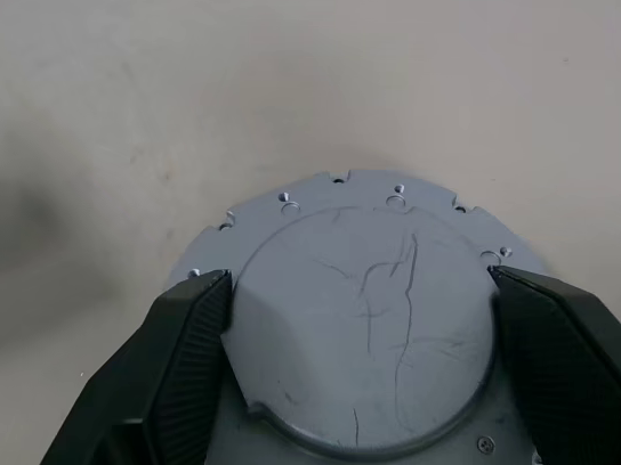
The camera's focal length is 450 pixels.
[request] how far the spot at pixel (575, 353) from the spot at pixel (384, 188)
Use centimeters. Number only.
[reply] 5.6
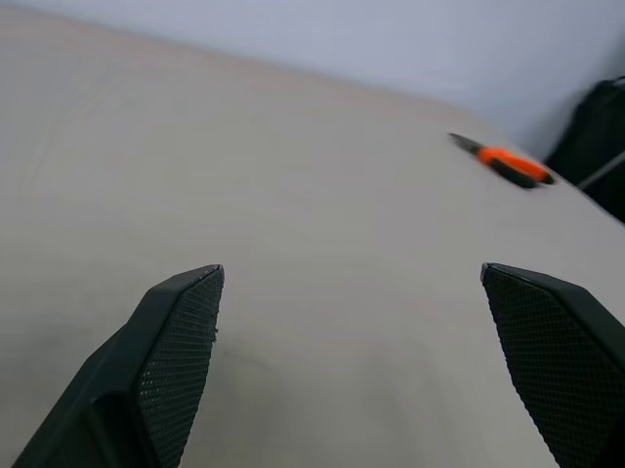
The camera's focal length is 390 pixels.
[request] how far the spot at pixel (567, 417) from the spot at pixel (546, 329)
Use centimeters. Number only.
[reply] 1.6
